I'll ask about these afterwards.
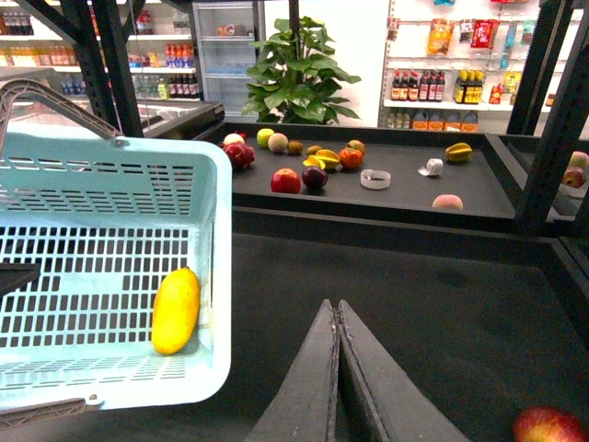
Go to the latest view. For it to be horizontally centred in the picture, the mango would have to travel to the right.
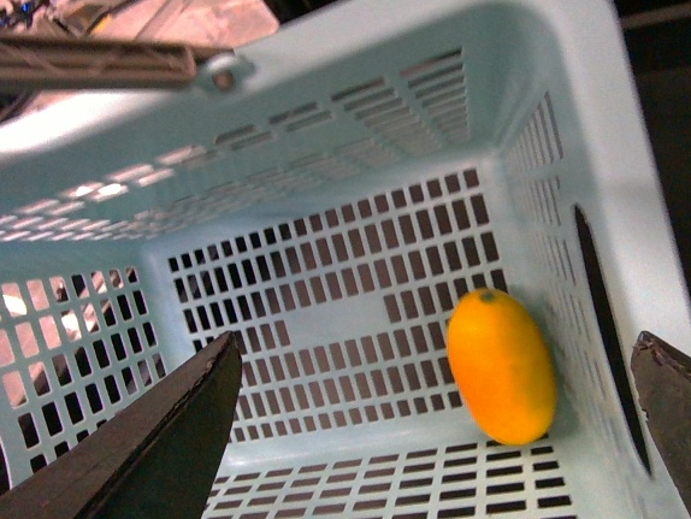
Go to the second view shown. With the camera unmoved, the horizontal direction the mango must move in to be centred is left.
